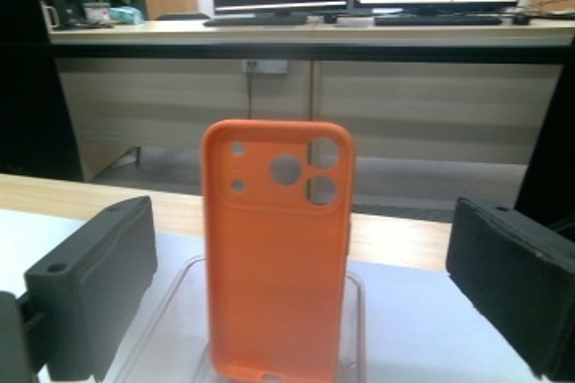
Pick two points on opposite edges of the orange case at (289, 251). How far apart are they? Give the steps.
Physical size ≈ 7.6 cm
Edges: (206, 251), (347, 251)
Size in pixels = 347 - 206 = 141 px
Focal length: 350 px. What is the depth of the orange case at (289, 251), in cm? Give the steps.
Distance = focal length · physical size / size in pixels = 350 · 7.6 / 141 = 18.9 cm
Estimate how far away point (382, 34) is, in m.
1.15
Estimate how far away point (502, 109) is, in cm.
123.6
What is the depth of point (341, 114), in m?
1.37
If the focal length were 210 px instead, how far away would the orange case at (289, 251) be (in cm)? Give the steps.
Distance = focal length · physical size / size in pixels = 210 · 7.6 / 141 = 11.3 cm
